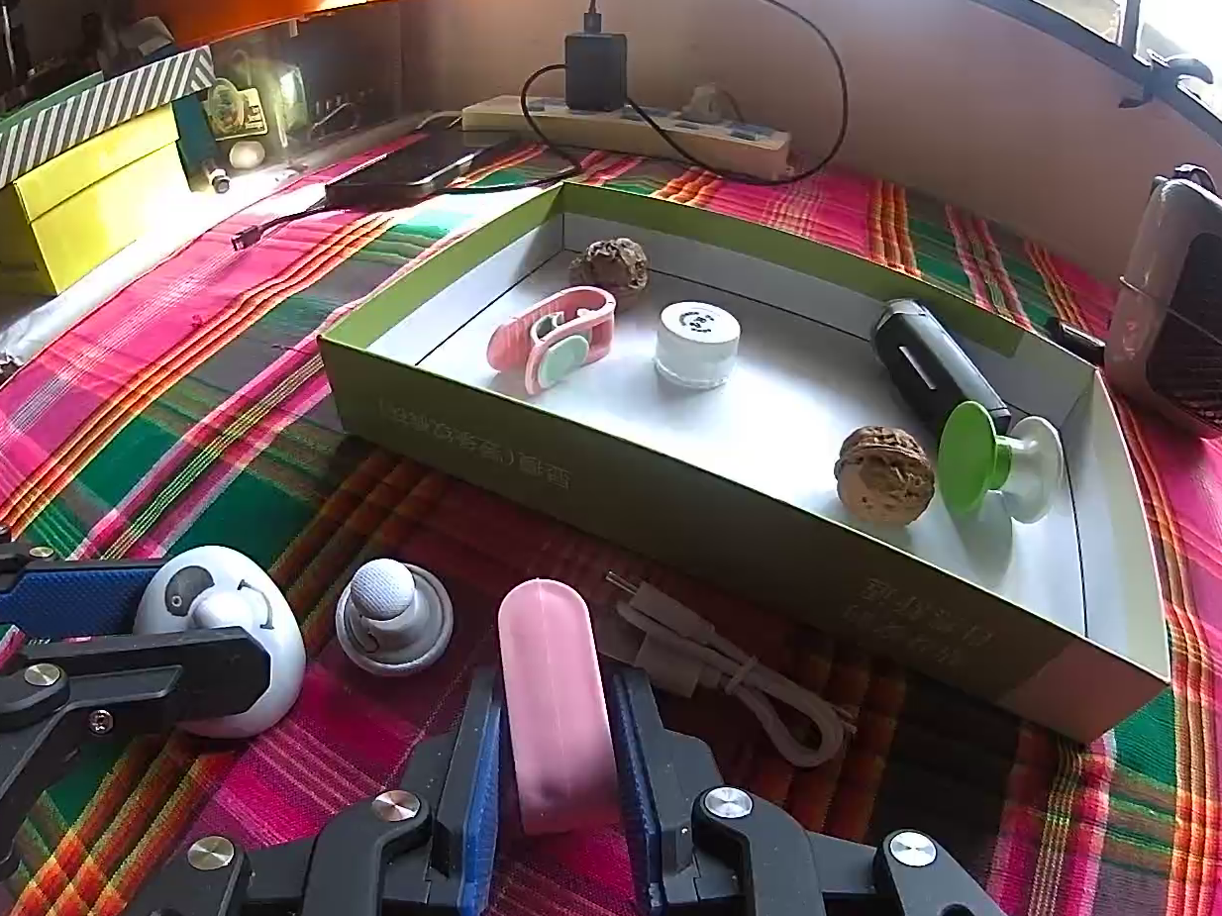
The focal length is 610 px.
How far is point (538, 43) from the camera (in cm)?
43.5
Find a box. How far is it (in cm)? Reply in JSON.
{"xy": [1043, 620], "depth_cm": 9.5}
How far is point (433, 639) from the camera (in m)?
0.13
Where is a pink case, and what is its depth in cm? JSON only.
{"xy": [564, 767], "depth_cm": 9.9}
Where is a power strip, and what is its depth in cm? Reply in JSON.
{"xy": [730, 146], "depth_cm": 34.5}
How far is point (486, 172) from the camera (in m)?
0.35
